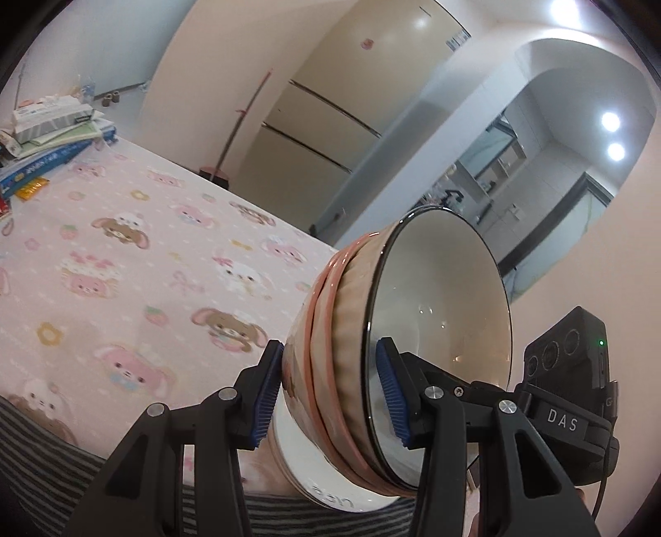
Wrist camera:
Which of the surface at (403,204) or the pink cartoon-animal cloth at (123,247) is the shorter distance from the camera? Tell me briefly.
The pink cartoon-animal cloth at (123,247) is the nearer one.

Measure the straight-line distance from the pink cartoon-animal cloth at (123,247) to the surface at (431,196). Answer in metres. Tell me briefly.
It's about 1.695 meters.

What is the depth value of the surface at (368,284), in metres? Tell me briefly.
The depth is 0.085 meters.

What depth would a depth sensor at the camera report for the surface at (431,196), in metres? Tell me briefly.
Somewhere near 1.555 meters.

